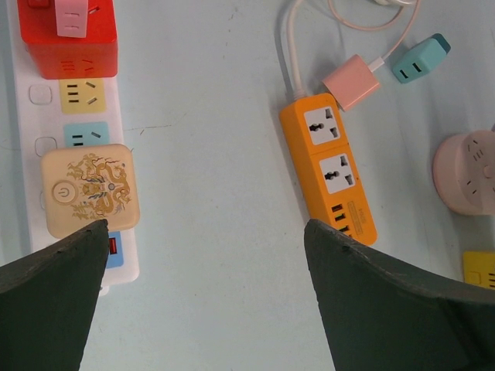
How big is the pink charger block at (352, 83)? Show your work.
Physical size ≈ 4.0 cm
Edge pixels: (340, 67), (363, 98)
Size in the image = √((363 - 340)² + (98 - 67)²) = 39 px
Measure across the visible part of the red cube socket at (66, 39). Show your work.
Physical size ≈ 5.8 cm
Edge pixels: (22, 39), (117, 39)
Size in the image = 117 - 22 = 95 px
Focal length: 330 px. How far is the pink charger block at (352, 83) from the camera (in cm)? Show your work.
Distance from the camera = focal length · physical size / size in the image = 330 · 4.0 / 39 = 33.8 cm
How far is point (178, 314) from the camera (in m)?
0.303
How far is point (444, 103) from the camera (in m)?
0.415
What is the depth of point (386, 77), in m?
0.394
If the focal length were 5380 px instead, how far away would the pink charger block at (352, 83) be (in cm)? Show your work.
Distance from the camera = focal length · physical size / size in the image = 5380 · 4.0 / 39 = 551.8 cm
